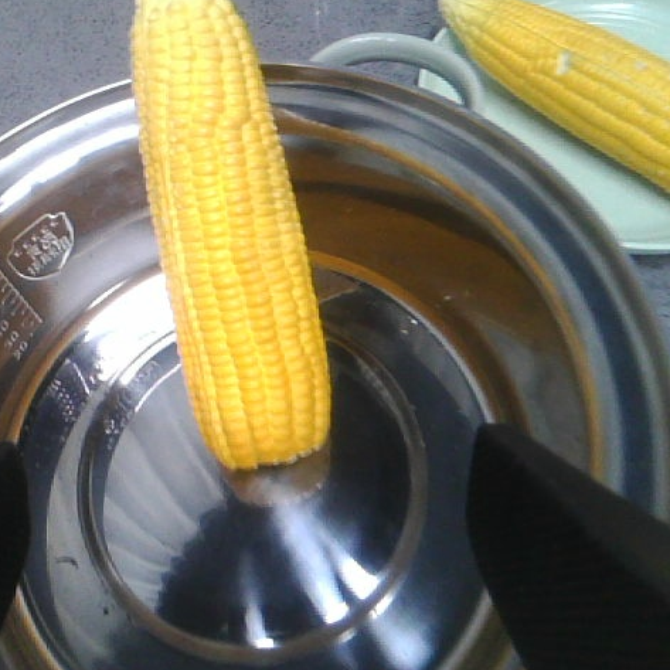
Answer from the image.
Prompt: Answer false or true: in the wrist camera view, the gripper is to the left of the corn cob.
Response: true

Prompt: Which half of the photo would you search to find the corn cob, left or right?
Response: right

